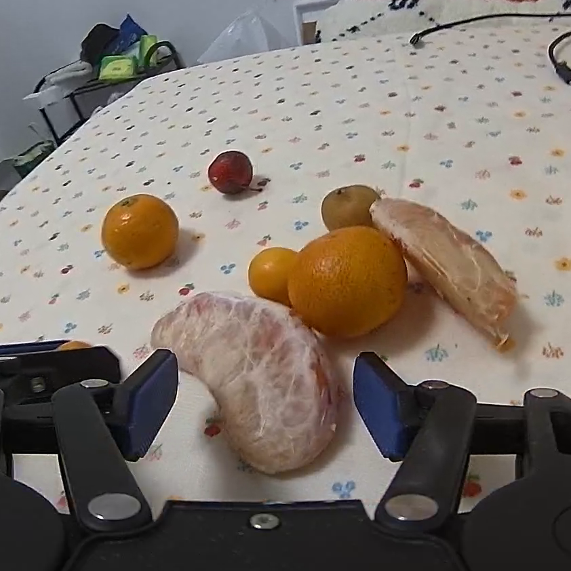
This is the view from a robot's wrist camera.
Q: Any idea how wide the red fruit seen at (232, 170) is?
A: About 1.0 inches across.
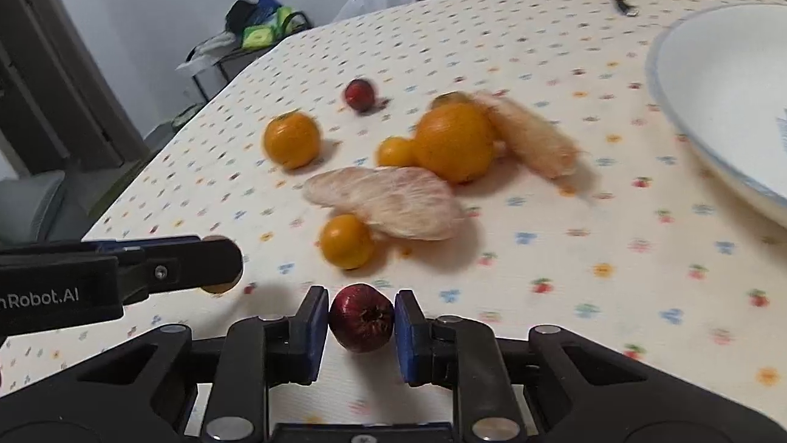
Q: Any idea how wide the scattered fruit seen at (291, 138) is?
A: About 1.5 inches across.
